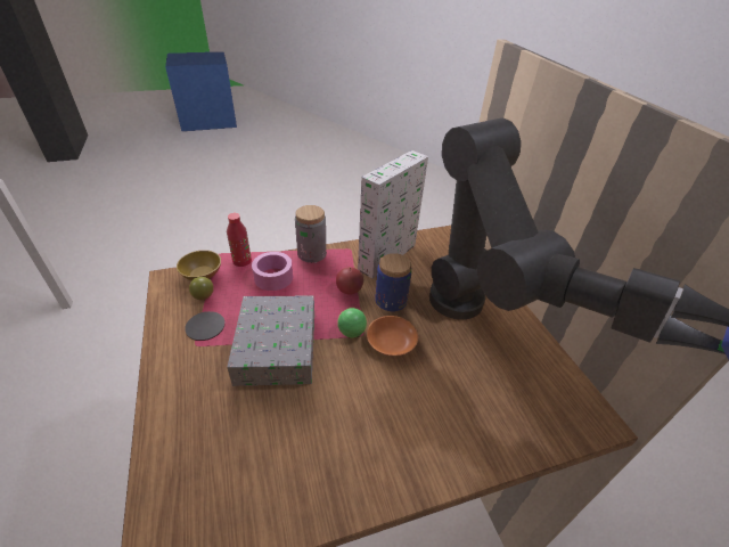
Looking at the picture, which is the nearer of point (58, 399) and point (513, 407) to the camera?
point (513, 407)

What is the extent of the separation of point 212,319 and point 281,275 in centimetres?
19.4

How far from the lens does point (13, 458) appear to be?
1.564m

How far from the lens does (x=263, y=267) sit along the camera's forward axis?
1117 mm

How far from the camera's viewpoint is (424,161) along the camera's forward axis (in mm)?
1052

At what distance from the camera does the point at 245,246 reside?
43.53 inches

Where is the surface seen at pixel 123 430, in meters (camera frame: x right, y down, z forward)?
(-0.957, 0.622, 1.665)

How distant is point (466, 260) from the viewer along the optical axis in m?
0.943

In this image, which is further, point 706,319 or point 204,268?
point 204,268

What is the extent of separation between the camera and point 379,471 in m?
0.738

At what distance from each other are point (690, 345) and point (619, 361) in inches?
9.69

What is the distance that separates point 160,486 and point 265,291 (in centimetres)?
48.9

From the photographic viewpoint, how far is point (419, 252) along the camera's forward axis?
48.03 inches

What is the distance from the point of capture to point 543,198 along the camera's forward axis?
945mm

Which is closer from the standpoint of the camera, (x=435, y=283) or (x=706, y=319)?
(x=706, y=319)

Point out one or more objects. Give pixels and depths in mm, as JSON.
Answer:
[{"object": "bottle", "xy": [238, 241], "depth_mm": 1082}, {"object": "bowl", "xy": [392, 335], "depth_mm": 970}, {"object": "jar", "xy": [393, 282], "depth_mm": 963}, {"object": "coaster", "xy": [204, 326], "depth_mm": 966}]

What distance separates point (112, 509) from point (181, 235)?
163.0 cm

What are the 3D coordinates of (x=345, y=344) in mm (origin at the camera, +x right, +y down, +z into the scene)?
(-43, 161, 949)
